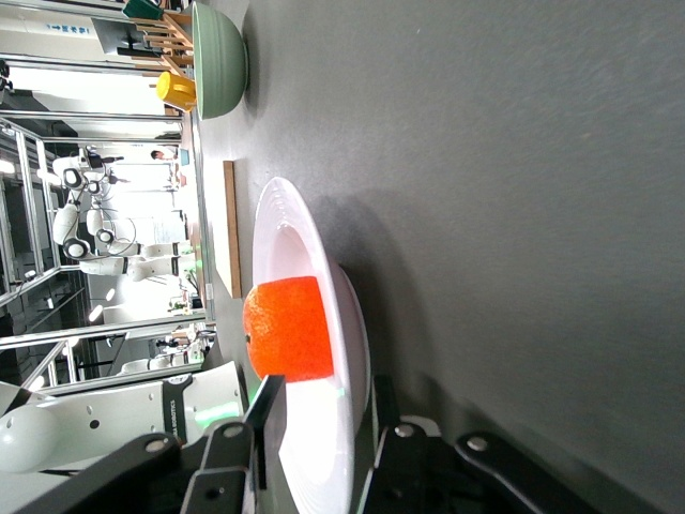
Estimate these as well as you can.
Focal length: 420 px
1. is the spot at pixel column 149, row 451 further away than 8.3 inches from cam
No
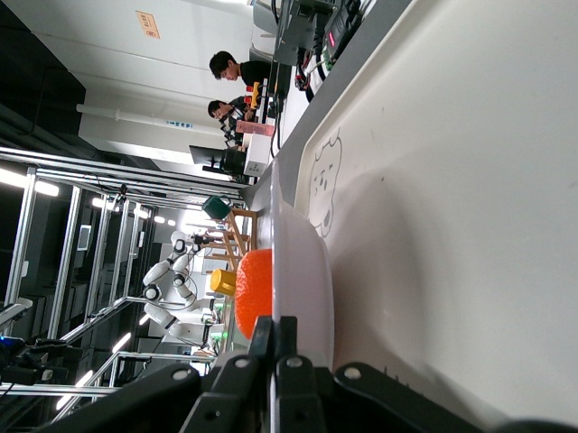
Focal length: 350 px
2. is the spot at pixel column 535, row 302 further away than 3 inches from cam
Yes
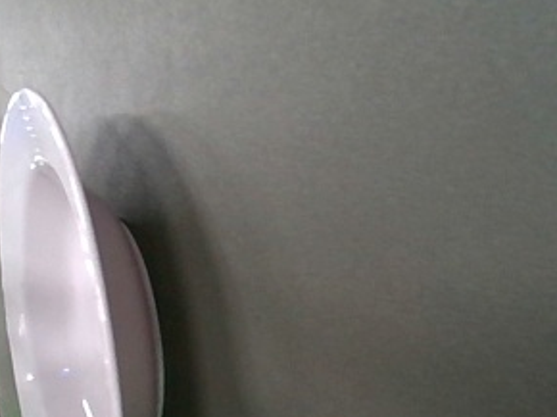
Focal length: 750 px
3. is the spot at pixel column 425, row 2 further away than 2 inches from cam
Yes
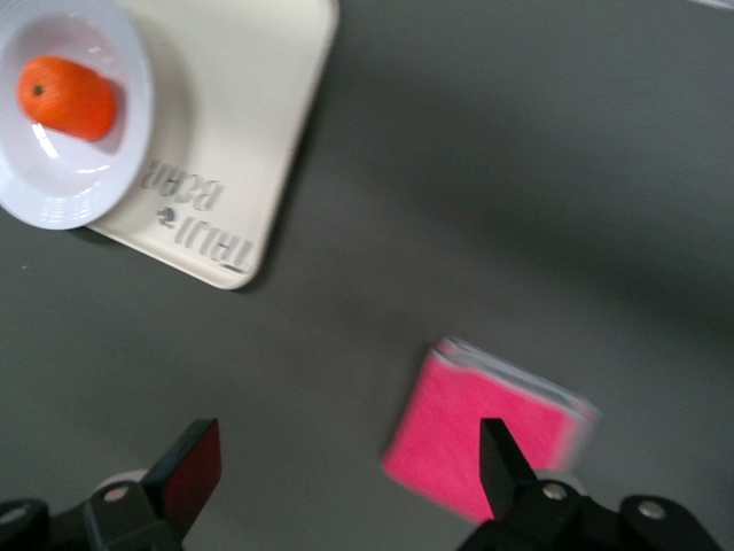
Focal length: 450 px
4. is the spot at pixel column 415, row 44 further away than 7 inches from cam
Yes
